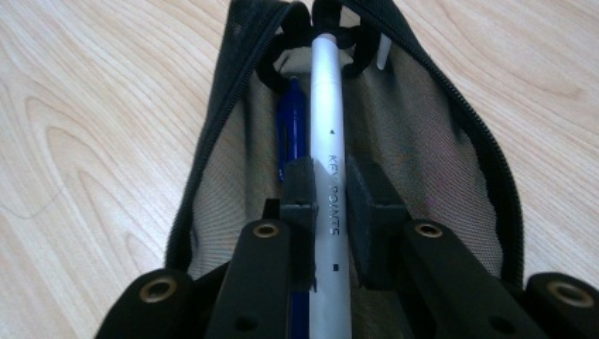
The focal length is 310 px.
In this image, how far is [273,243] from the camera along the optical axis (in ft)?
0.22

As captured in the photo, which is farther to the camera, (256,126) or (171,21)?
(171,21)

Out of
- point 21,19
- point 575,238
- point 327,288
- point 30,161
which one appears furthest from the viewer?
point 21,19

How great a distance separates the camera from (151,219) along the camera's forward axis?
163mm

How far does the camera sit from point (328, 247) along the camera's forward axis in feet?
0.29

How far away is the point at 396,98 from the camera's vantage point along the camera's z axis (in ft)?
0.54

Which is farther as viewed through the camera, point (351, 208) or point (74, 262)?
point (74, 262)

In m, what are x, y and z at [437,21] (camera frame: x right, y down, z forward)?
(0.083, -0.088, 0.182)

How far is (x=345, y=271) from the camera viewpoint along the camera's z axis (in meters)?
0.09

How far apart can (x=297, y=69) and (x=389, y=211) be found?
0.13m

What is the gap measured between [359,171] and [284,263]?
40 millimetres

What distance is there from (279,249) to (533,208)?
14.4 centimetres

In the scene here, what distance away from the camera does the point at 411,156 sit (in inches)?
6.29

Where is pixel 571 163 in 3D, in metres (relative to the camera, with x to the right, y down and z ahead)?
(0.136, -0.003, 0.152)

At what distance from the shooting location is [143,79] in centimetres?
18.9

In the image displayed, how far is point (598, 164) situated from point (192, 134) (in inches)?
8.30

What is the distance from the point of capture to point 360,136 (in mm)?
166

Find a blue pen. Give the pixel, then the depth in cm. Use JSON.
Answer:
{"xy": [290, 120], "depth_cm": 15.9}

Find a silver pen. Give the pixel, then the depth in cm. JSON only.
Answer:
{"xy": [329, 177], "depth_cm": 9.8}
